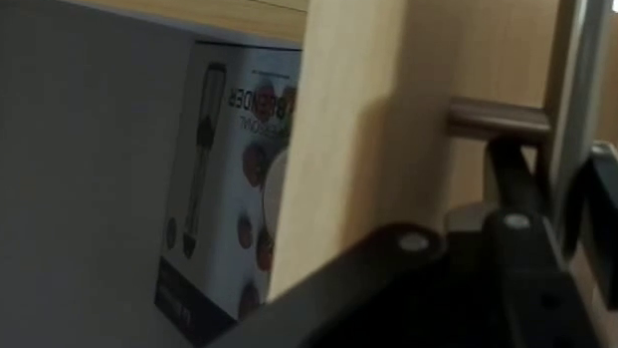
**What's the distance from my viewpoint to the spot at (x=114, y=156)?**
Approximately 0.536 m.

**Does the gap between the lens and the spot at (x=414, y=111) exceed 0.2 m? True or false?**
False

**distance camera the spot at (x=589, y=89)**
The spot at (x=589, y=89) sits about 0.150 m away.

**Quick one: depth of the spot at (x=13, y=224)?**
0.510 m from the camera.

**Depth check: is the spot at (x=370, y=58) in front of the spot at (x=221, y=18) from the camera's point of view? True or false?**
True

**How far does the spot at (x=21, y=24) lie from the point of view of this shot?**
Its depth is about 0.490 m.

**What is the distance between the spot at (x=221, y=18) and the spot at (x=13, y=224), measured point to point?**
Around 0.238 m, point to point.

